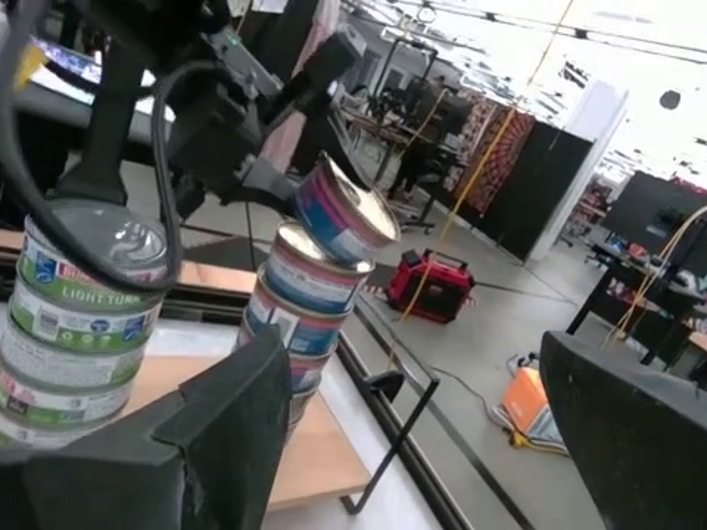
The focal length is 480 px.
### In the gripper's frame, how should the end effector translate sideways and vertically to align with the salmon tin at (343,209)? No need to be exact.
39 mm left, 27 mm down

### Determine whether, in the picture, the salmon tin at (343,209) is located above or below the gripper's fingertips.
above

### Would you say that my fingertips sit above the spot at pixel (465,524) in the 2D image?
yes

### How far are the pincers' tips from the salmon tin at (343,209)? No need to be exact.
about 253 mm

